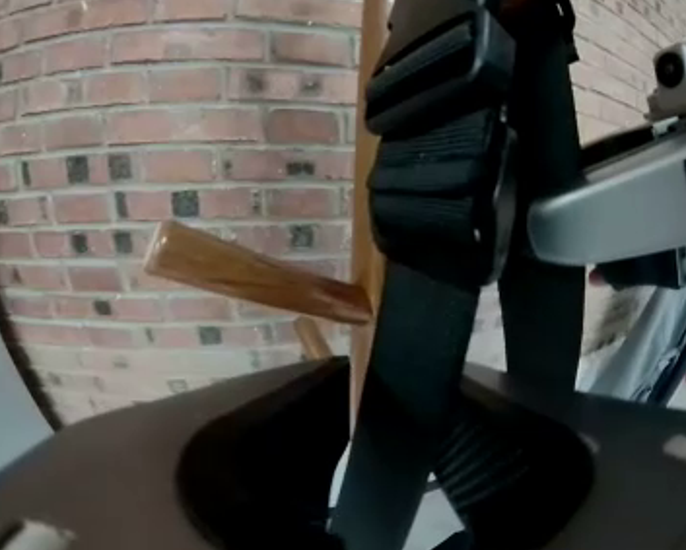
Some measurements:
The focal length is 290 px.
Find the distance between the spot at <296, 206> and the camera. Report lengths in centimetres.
44.9 cm
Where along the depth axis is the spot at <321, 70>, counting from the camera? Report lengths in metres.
0.361 m
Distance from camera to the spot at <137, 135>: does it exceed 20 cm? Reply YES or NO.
YES
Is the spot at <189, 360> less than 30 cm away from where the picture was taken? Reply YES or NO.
NO
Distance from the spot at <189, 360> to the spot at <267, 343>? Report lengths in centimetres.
15.5 cm
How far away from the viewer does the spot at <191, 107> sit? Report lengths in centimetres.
35.6 cm
